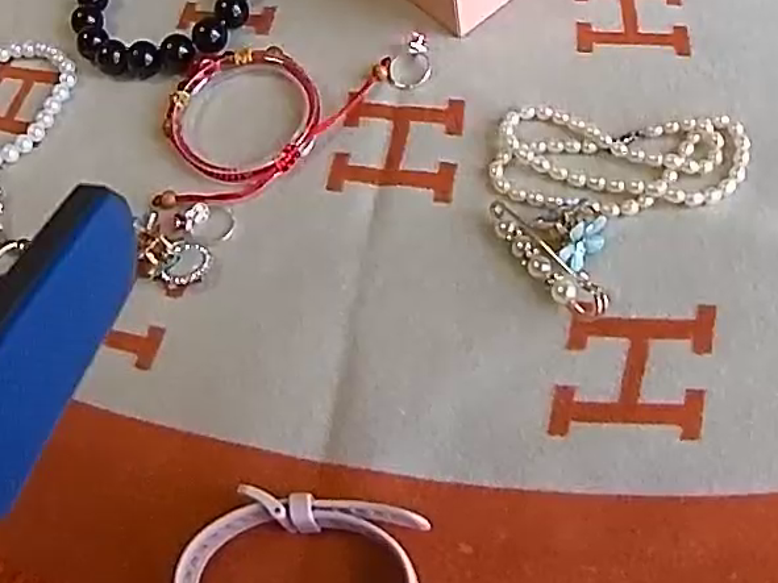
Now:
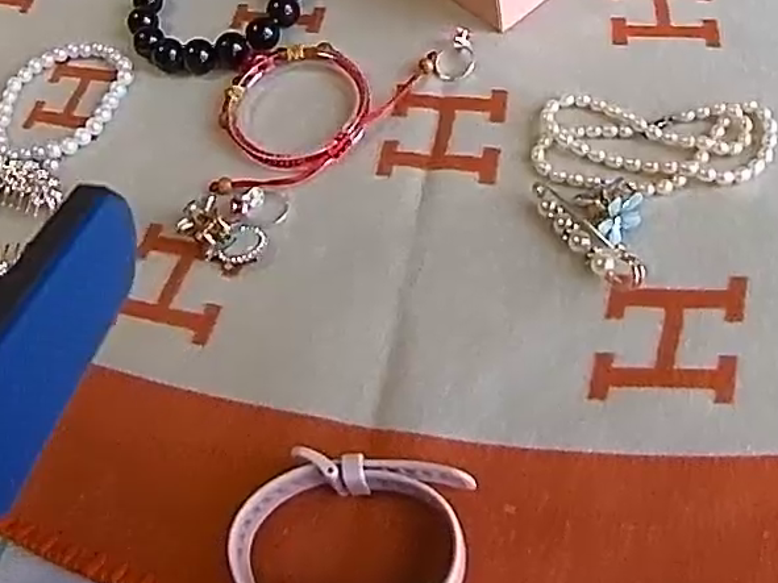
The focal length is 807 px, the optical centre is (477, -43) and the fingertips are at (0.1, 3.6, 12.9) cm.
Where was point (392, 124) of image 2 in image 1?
[344, 135]
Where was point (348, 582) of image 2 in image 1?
out of view
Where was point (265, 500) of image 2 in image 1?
[211, 538]
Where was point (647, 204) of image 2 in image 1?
[611, 227]
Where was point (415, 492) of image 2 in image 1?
[366, 532]
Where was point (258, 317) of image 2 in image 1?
[203, 341]
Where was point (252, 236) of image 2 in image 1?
[196, 255]
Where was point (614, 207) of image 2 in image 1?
[576, 231]
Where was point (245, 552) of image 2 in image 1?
out of view
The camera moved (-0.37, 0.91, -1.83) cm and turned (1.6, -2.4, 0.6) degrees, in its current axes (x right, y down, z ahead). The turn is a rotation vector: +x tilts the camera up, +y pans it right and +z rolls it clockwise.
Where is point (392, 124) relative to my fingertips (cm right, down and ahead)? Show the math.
Match in image 1: (344, 135)
Lens distortion: small
Without the rotation = (344, 135) rotated by (-1.6, 2.4, -0.6) degrees = (380, 159)
Parallax in y = 159 - 124 = 35 px
Pixels from centre = 159 - (-43) = 202 px
Depth = (focal length * move down - pixels from centre * move ahead) / parallax = (807 * 0.91 - 202 * (-1.83)) / 35 = (734.37 - (-369.66)) / 35 = 1104.03 / 35 = 31.5 cm
Right of the camera = (x - centre x) * depth / focal length = (392 - 477) * 31.5 / 807 = -3.3 cm
Down from the camera = (y - centre y) * depth / focal length = (124 - (-43)) * 31.5 / 807 = 6.5 cm
From the fingertips = (right, down, depth) - fingertips = (-3.3, 6.5, 31.5) - (0.1, 3.6, 12.9) = (-3.4, 2.9, 18.6) cm
Between the fingers? no
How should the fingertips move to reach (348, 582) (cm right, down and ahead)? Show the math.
Match in image 1: out of view, so can't triangulate
Depth ≈ 17.7 cm
Right of the camera ≈ -3.7 cm
Down from the camera ≈ 17.9 cm
From the fingertips = (right, down, depth) - fingertips = (-3.7, 17.9, 17.7) - (0.1, 3.6, 12.9) = (-3.8, 14.3, 4.8) cm
Between the fingers? no
